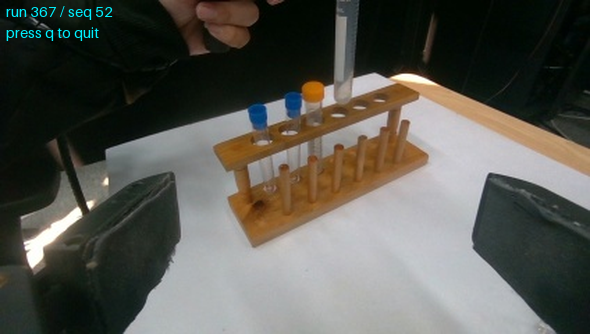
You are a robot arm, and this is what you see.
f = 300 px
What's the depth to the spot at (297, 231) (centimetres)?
Approx. 30.8 centimeters.
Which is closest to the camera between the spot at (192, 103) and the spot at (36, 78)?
The spot at (36, 78).
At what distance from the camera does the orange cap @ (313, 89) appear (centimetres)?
Approx. 27.9 centimeters.
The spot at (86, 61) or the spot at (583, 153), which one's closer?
The spot at (86, 61).
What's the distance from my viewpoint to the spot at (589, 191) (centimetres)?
Approx. 32.8 centimeters.
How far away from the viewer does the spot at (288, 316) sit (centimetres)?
Approx. 24.2 centimeters.
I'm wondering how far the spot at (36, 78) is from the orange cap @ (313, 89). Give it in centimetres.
Approx. 24.0 centimeters.
